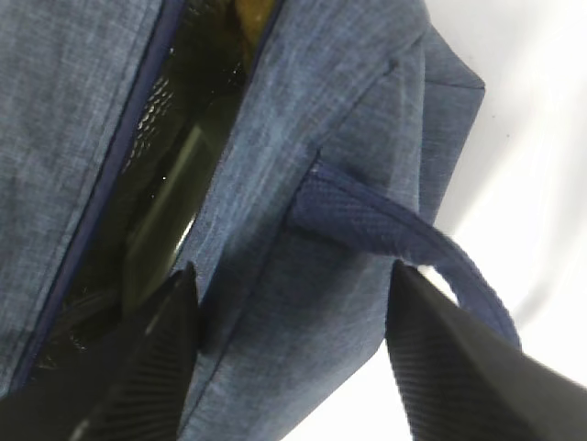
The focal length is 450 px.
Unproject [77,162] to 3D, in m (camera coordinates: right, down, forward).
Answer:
(-0.060, -0.012, 0.126)

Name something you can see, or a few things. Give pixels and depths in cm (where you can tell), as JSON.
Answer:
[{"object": "loop handle", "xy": [394, 229], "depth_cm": 10.8}, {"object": "cucumber", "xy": [171, 229]}, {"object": "pear", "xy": [252, 18]}]

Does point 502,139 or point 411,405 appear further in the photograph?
point 502,139

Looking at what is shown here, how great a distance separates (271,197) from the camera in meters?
0.108

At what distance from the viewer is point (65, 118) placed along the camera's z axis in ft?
0.394

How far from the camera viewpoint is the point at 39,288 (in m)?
0.140

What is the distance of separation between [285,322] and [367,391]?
0.194m

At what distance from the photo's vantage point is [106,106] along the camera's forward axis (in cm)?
12.2

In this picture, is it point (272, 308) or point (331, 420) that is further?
point (331, 420)

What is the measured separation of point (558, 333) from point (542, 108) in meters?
0.117

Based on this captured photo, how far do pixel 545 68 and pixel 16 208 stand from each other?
0.806ft

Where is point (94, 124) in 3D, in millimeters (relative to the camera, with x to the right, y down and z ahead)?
(-55, -22, 123)

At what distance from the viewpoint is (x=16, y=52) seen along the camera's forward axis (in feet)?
0.365

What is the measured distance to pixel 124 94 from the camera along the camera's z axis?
0.122 m

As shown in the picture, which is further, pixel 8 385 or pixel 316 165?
pixel 8 385

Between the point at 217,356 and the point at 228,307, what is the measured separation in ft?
0.044

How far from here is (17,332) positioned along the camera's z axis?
14.4 centimetres

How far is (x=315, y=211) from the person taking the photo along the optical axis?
107 millimetres
